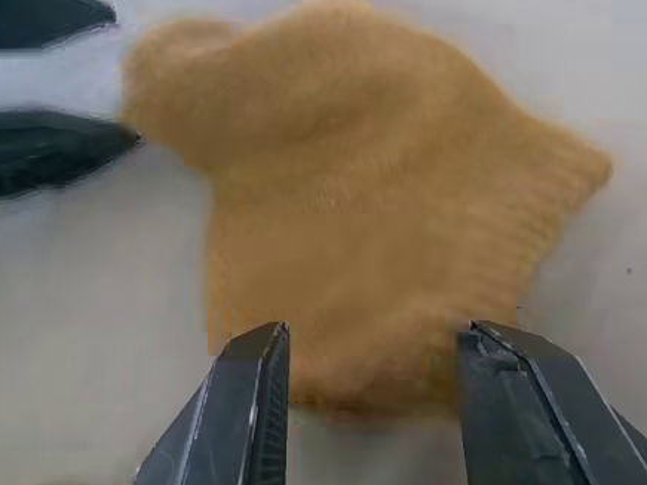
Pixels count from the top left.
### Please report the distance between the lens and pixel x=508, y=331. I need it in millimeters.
86

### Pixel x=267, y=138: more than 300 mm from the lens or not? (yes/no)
No.

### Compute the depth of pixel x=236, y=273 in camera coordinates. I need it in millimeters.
132

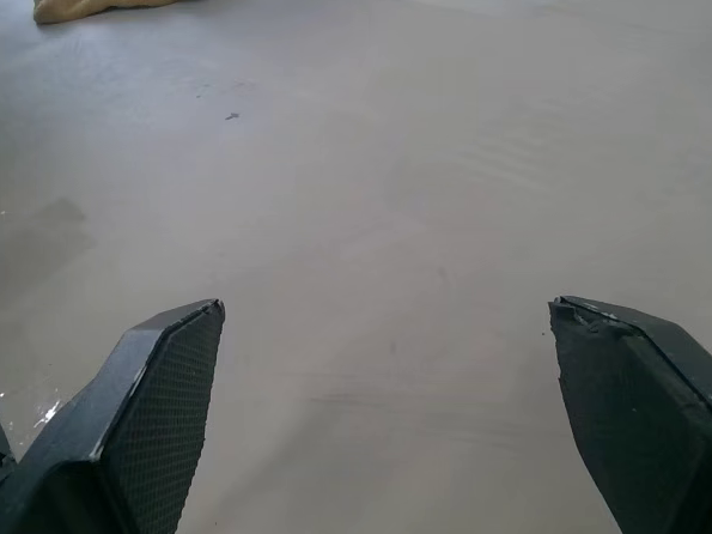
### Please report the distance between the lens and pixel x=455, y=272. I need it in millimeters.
184

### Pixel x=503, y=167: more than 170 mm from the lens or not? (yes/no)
Yes.

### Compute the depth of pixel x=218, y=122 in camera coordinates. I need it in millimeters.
291

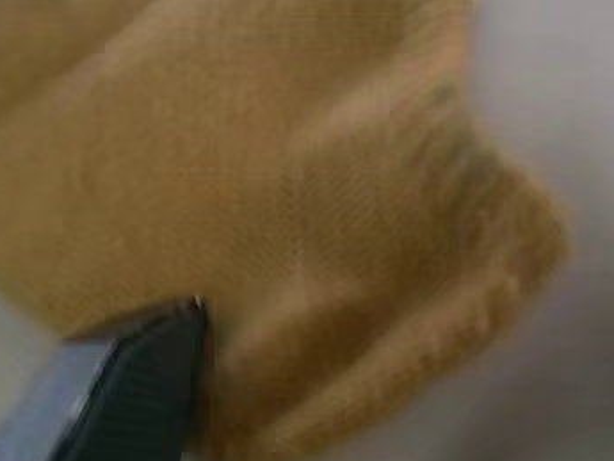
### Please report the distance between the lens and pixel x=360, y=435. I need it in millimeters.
95

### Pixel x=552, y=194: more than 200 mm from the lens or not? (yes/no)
No.

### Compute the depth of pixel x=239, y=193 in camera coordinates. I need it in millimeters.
109

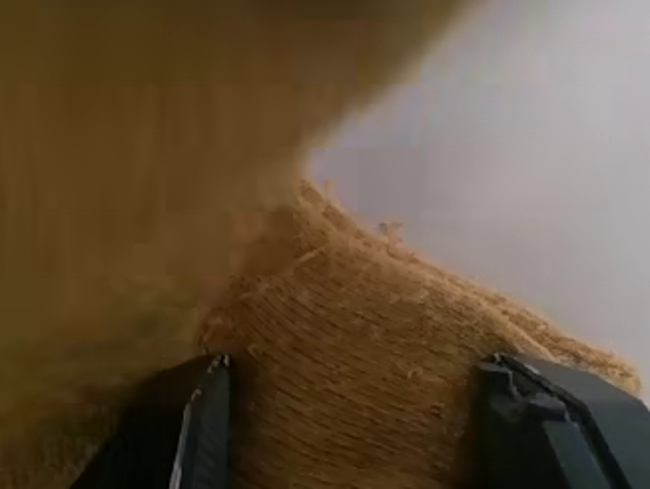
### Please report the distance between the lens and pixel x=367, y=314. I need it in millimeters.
99

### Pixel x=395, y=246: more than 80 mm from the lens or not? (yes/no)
Yes.

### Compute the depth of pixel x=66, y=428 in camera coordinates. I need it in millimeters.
88

